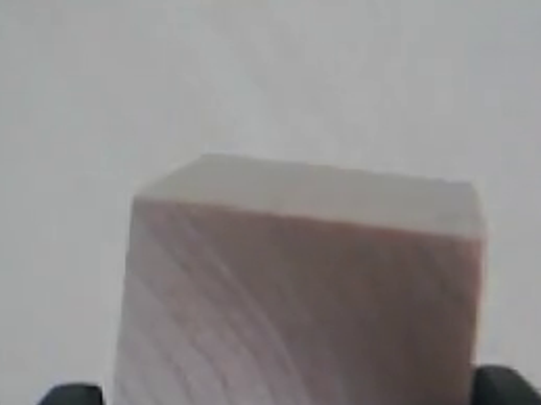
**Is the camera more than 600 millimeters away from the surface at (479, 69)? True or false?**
false

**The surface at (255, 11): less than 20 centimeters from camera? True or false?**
false

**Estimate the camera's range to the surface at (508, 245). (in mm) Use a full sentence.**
In camera coordinates, the surface at (508, 245) has a depth of 272 millimeters.

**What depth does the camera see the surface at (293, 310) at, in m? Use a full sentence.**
The surface at (293, 310) is at a depth of 0.113 meters.

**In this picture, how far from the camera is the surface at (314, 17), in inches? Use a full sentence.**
The surface at (314, 17) lies at roughly 10.8 inches from the camera.

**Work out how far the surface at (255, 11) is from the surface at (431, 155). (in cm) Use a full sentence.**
The straight-line distance between the surface at (255, 11) and the surface at (431, 155) is 6.2 centimeters.

